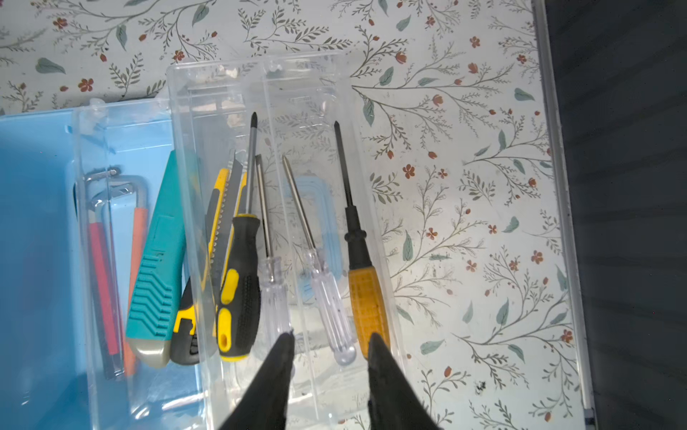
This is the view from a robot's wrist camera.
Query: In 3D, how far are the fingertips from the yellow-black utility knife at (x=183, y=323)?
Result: 140 mm.
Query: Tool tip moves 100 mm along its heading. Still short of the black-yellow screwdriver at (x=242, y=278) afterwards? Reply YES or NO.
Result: NO.
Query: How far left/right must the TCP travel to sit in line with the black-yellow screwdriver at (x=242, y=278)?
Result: 54 mm to the left.
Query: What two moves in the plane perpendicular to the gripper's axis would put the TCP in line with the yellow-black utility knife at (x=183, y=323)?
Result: 107 mm to the left; 64 mm down.
